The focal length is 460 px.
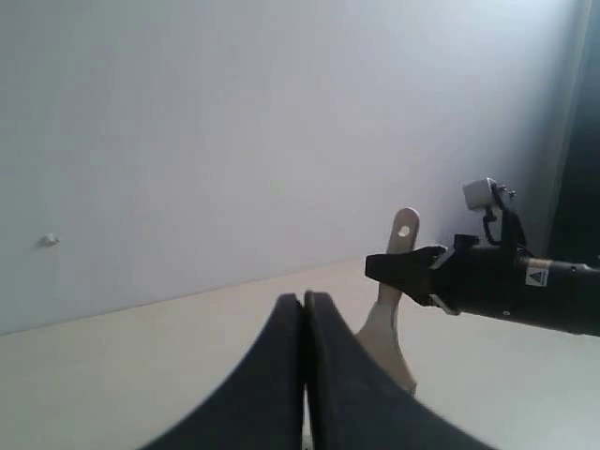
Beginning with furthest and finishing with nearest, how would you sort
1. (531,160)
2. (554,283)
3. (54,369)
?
(531,160) → (54,369) → (554,283)

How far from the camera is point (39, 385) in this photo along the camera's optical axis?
51.9cm

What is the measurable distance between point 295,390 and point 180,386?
512 mm

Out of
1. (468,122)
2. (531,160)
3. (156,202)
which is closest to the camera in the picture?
(156,202)

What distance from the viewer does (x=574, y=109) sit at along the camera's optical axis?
1.223 meters

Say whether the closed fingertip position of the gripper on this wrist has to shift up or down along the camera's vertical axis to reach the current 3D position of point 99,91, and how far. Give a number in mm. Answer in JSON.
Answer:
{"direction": "up", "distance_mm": 174}

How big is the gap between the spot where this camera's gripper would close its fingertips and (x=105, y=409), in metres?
0.464

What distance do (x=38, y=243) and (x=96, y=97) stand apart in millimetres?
203

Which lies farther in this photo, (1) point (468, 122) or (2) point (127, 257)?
(1) point (468, 122)

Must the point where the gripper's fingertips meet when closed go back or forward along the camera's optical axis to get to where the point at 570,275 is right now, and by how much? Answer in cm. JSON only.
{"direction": "forward", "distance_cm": 20.0}

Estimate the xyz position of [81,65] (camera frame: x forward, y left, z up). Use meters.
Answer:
(0.568, 0.265, 0.169)

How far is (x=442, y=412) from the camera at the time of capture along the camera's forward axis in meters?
0.530

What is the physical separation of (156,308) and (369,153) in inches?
18.61

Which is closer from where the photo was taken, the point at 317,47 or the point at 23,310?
the point at 23,310

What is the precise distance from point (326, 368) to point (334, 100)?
2.448 feet

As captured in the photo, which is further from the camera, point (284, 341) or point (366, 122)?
point (366, 122)

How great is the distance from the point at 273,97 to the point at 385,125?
0.260m

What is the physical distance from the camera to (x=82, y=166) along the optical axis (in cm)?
60.4

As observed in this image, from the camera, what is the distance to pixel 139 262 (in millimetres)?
688

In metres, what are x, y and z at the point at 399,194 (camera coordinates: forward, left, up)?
(0.976, -0.215, 0.020)

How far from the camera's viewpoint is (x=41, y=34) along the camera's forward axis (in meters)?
0.538

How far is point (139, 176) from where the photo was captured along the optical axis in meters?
0.648

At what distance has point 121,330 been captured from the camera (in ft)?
2.110

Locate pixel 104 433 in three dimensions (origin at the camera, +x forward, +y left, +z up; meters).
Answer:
(0.459, 0.190, -0.226)

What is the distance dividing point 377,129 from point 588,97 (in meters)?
0.680

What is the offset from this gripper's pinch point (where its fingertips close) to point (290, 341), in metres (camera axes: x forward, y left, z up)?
(-0.029, 0.003, 0.005)

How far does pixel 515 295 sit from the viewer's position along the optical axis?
0.338m
